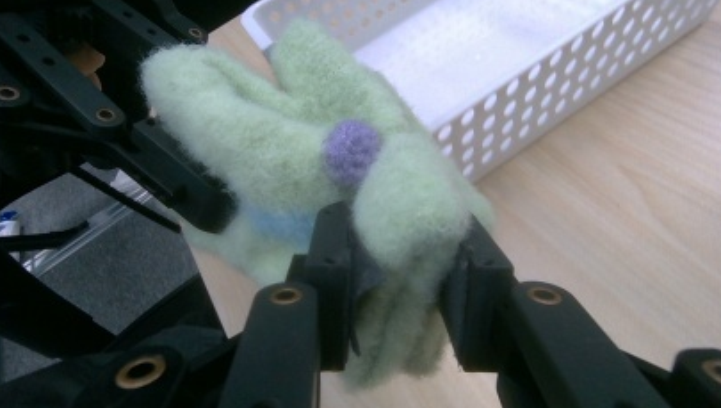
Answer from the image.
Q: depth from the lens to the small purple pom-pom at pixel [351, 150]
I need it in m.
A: 0.094 meters
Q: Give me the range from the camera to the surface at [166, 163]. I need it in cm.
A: 10.3 centimeters
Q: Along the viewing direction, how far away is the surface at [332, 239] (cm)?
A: 8.1 centimeters
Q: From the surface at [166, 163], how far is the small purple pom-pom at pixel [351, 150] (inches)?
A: 2.0 inches
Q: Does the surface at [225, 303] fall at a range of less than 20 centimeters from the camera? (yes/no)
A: no
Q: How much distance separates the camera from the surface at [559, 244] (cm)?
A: 22.2 centimeters
